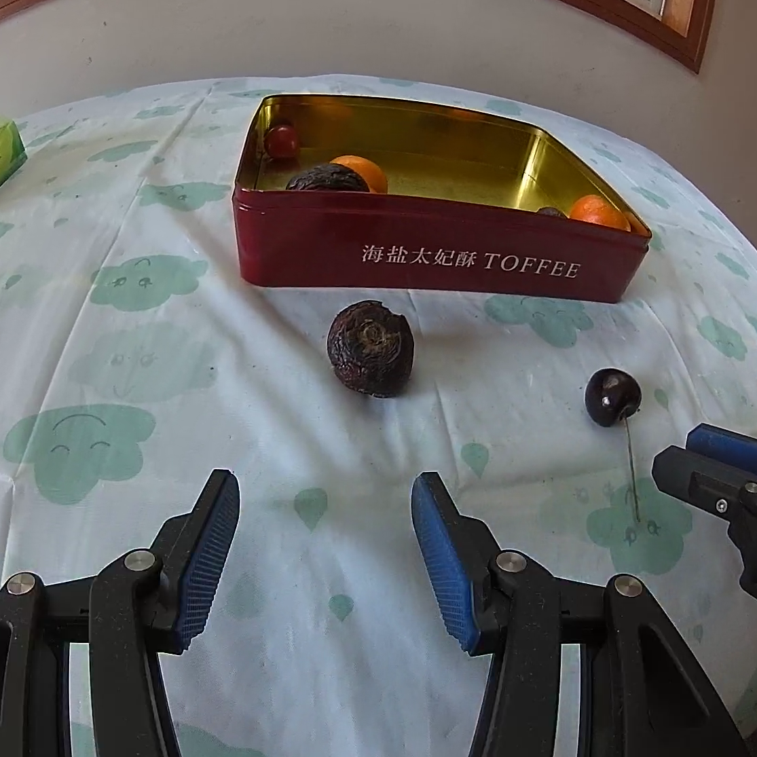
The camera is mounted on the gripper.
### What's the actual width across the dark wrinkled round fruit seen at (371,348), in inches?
1.3 in

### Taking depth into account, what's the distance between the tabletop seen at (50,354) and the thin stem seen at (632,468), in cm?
27.3 cm

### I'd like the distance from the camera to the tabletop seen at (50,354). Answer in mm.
168 mm

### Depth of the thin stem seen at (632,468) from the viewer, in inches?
5.7 in

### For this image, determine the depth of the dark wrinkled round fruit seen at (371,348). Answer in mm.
154 mm

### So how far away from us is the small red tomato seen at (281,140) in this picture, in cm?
27.8 cm

